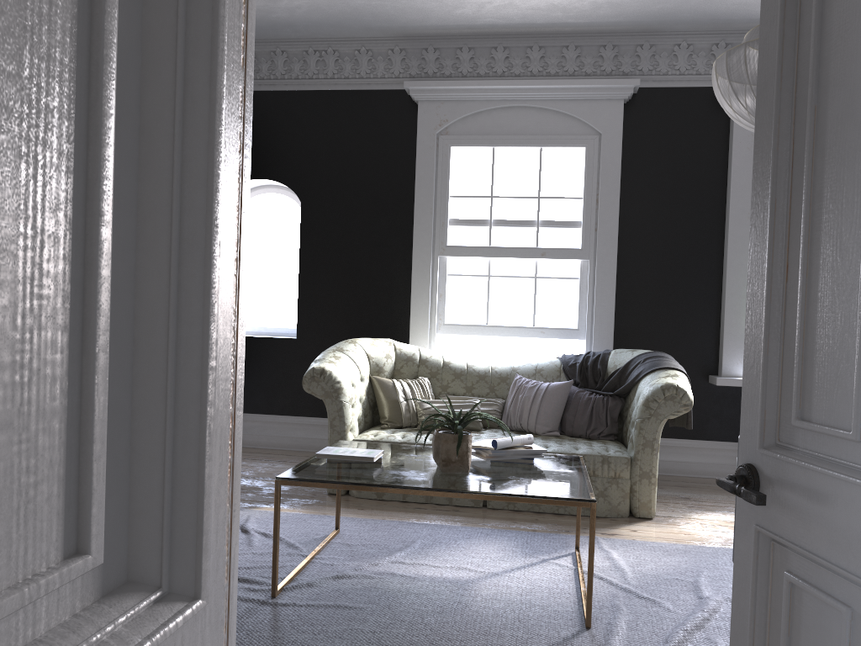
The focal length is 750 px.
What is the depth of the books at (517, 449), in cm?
405.9
